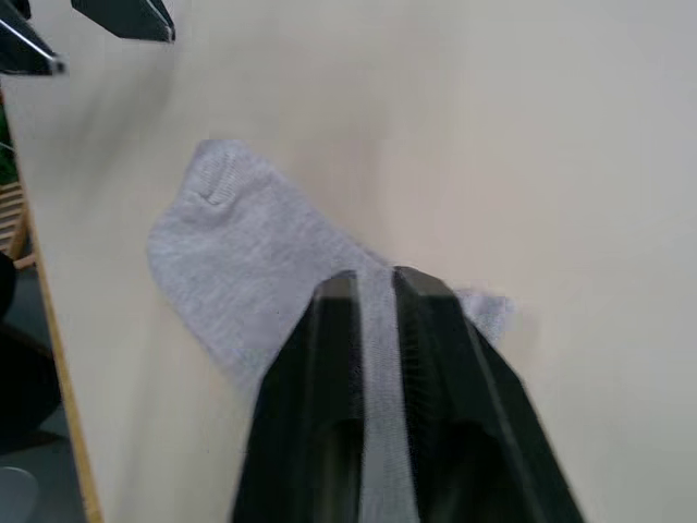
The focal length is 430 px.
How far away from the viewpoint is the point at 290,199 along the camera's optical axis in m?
0.178

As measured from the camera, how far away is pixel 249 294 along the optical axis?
0.159m

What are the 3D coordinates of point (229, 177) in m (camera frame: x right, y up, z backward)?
(-0.053, 0.036, -0.189)

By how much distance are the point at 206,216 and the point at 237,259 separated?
0.028m

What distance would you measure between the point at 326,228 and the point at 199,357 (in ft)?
0.217

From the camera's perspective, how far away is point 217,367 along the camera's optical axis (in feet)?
0.481

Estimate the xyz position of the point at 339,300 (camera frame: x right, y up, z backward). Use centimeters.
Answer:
(-0.2, -0.8, -7.8)

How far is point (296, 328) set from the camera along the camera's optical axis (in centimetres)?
7.3

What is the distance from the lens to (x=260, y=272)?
0.533 feet

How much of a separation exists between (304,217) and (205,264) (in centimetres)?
4.4

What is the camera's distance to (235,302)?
15.9 cm

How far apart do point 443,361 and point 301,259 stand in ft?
0.335

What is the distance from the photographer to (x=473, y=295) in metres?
0.139

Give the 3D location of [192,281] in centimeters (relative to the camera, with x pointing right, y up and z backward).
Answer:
(-6.1, -0.9, -16.6)

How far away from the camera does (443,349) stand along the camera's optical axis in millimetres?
66

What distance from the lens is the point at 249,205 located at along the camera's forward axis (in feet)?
0.594
